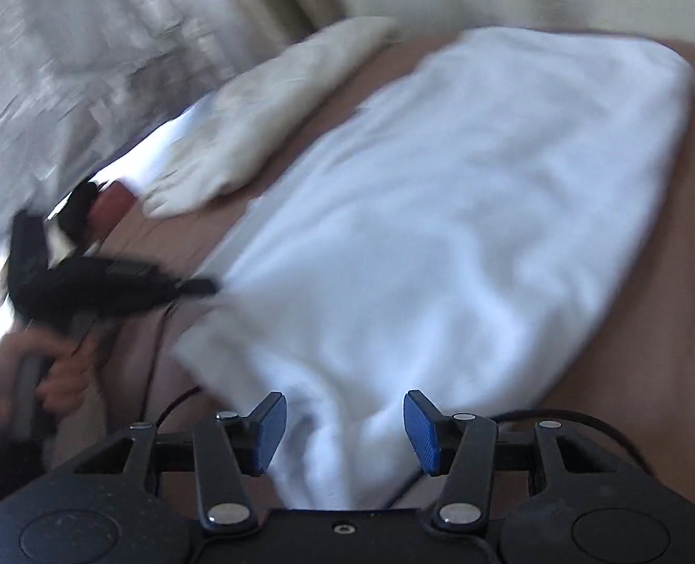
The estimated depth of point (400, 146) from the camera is 13.0 inches.
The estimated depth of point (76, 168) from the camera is 32.2 inches.
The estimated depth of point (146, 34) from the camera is 35.3 inches.
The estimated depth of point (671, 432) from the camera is 5.1 inches.
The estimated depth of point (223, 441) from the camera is 3.2 inches.
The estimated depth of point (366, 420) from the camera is 7.5 inches.
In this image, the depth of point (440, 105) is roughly 13.8 inches.
